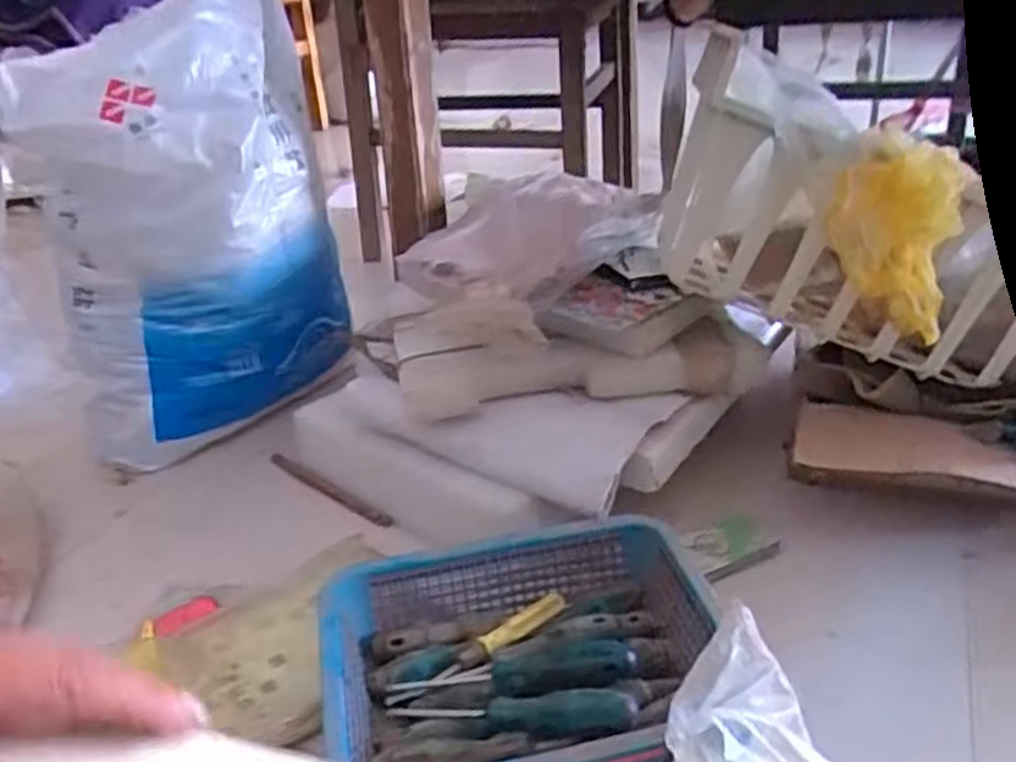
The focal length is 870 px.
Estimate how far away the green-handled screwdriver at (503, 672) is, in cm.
61.6
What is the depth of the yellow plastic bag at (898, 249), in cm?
70.0
